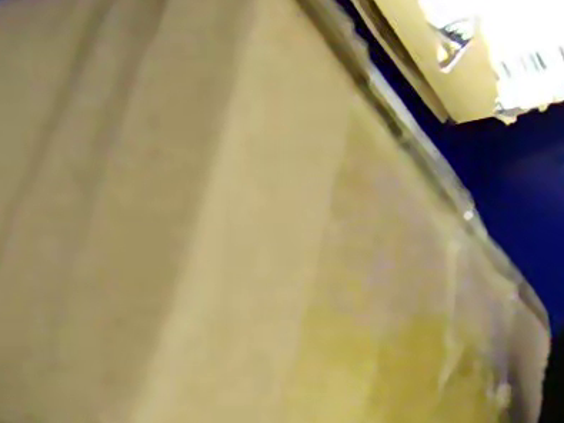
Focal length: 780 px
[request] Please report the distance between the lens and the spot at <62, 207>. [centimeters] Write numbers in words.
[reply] Seven centimetres
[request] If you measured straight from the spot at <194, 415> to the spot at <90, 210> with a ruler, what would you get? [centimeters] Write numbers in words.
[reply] Two centimetres
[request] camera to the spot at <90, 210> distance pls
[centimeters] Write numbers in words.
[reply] Seven centimetres
